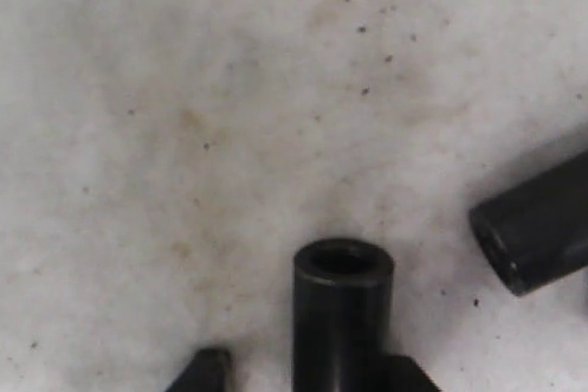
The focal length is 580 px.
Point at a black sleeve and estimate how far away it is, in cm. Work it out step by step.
Pixel: (341, 340)
Endpoints: (294, 337), (384, 342)
Size in the image = √((384 − 294)² + (342 − 337)²) = 90 px
Physical size ≈ 1.6 cm
Depth = focal length × physical size ÷ size in the image = 580 × 1.6 ÷ 90 = 10.3 cm
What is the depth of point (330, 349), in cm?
9.8
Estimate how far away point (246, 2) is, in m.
0.09
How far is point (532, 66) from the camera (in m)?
0.10
